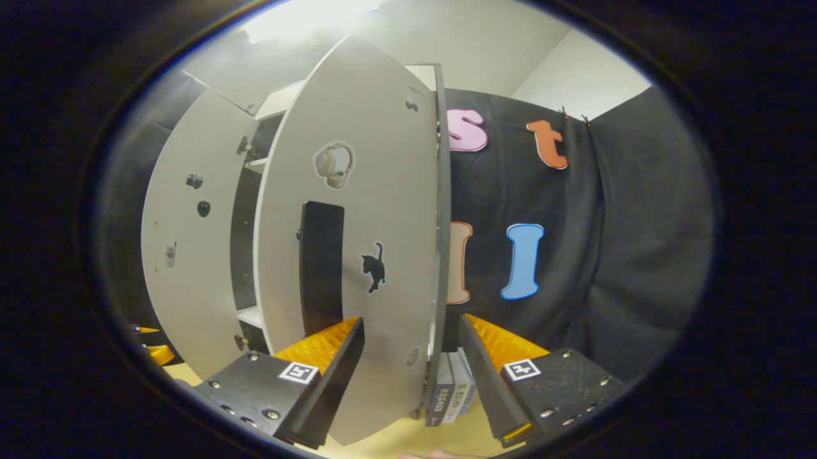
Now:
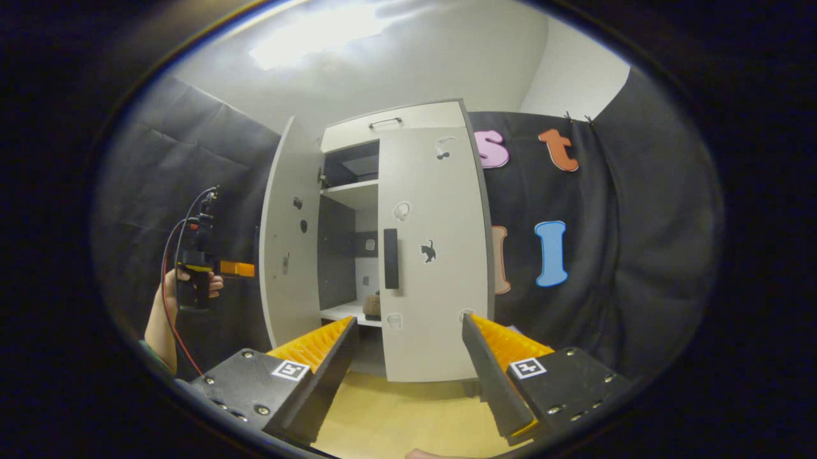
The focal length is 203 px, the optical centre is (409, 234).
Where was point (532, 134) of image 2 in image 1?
[519, 121]
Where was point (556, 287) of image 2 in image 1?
[523, 300]
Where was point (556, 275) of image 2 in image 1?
[525, 286]
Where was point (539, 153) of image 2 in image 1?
[524, 143]
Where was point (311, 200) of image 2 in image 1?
[223, 176]
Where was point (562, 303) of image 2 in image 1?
[526, 319]
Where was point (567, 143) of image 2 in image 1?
[558, 137]
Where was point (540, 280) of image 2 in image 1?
[505, 292]
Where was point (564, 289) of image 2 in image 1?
[531, 304]
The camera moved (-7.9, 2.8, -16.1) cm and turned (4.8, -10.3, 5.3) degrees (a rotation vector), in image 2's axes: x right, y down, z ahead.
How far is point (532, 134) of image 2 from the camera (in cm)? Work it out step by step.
Same point in image 1: (519, 121)
Lens distortion: too large to triangulate
Depth ≈ 78.0 cm
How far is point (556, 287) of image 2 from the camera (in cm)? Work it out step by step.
Same point in image 1: (523, 300)
Lens distortion: too large to triangulate
Depth ≈ 70.4 cm
